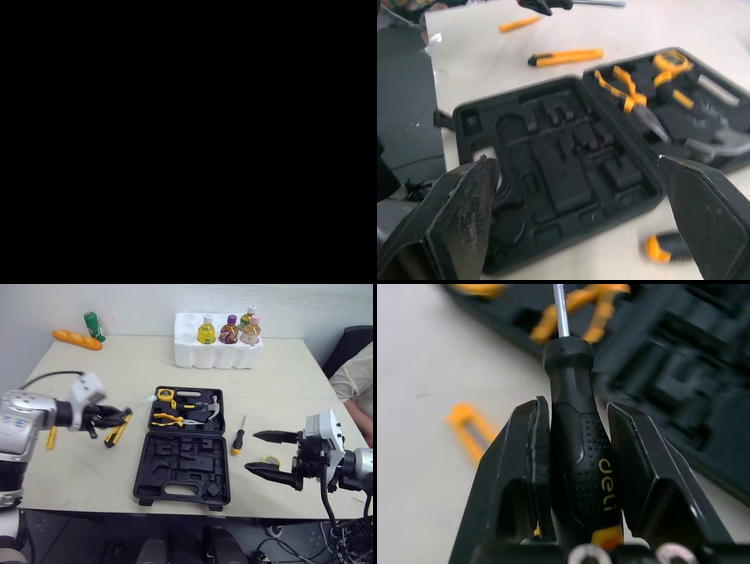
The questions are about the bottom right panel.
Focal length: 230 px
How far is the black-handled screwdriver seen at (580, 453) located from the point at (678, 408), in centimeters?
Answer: 15.6 cm
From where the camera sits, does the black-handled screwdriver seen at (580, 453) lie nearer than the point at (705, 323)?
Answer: yes
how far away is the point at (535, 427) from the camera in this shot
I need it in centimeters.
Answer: Roughly 6.8 cm.
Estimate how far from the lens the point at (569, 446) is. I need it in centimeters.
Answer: About 7.4 cm from the camera.
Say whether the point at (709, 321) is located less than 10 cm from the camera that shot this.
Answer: no
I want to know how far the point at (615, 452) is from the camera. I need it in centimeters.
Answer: Roughly 7.7 cm from the viewpoint.
